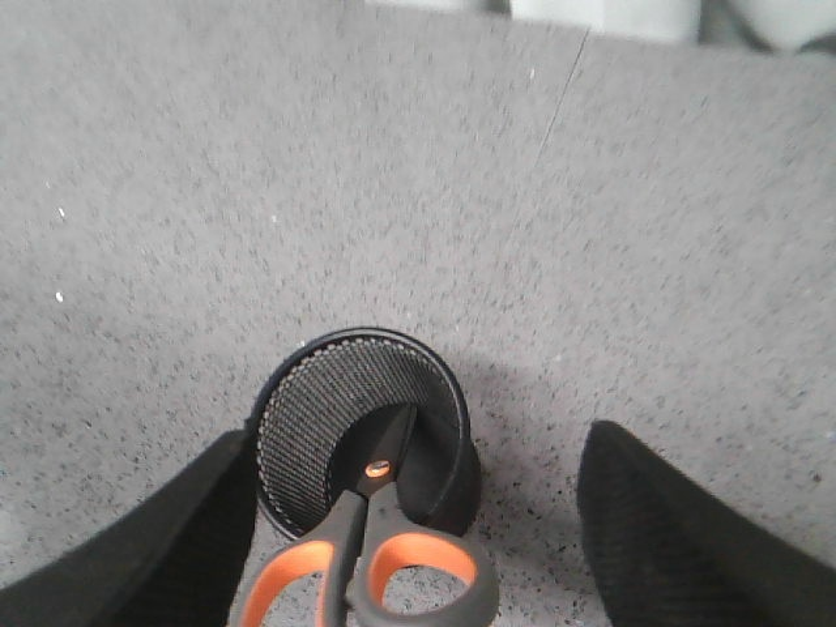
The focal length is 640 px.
How much higher or lower than the tool line is the scissors @ [367, 534], as seen by the wrist camera (millimetres)?
down: 55 mm
How far forward along the approach axis does the scissors @ [367, 534] sit relative to the gripper's fingertips (millimetres)?
49 mm
How far is the scissors @ [367, 534] laterally from where the fingertips are (millimetres)?
left: 16 mm
